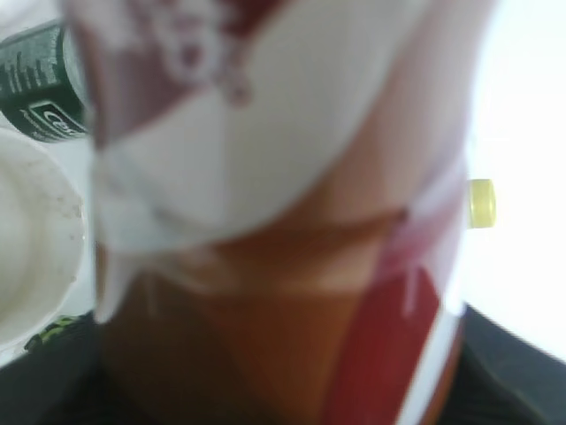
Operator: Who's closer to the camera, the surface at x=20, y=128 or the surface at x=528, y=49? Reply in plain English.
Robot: Of the two, the surface at x=20, y=128 and the surface at x=528, y=49, the one nearest the camera is the surface at x=20, y=128.
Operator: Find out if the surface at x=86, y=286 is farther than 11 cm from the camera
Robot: Yep.
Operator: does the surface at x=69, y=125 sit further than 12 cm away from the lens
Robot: Yep.
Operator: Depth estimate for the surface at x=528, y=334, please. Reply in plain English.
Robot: The surface at x=528, y=334 lies at roughly 31 cm from the camera.
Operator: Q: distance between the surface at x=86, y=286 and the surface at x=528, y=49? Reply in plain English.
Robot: distance from the surface at x=86, y=286 to the surface at x=528, y=49 is roughly 35 cm
